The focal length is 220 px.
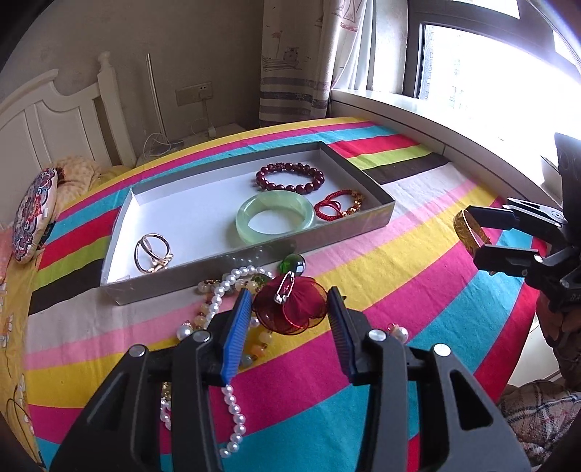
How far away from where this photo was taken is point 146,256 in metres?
0.199

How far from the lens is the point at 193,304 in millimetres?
167

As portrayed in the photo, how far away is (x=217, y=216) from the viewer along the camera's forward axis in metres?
0.241

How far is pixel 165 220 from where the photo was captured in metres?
0.238

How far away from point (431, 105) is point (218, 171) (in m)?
0.810

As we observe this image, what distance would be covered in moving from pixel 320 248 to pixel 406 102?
2.088ft

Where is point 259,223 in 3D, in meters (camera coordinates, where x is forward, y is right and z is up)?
(0.230, -0.032, 0.016)

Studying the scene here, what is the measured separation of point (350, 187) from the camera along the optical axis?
268 mm

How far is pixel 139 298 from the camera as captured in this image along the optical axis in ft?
0.537

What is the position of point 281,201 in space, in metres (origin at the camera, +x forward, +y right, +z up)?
(0.237, -0.009, 0.040)

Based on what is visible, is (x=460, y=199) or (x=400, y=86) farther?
(x=400, y=86)

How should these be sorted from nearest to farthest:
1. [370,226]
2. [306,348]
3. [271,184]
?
[306,348], [370,226], [271,184]

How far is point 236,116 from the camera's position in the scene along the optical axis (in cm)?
97.8

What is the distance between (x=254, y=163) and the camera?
300mm

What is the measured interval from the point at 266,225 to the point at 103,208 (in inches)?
11.50

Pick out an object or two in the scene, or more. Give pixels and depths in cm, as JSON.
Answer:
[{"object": "red brooch", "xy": [290, 309], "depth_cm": 11.0}]

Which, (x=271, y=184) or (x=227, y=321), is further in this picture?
(x=271, y=184)

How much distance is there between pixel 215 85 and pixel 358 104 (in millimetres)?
694
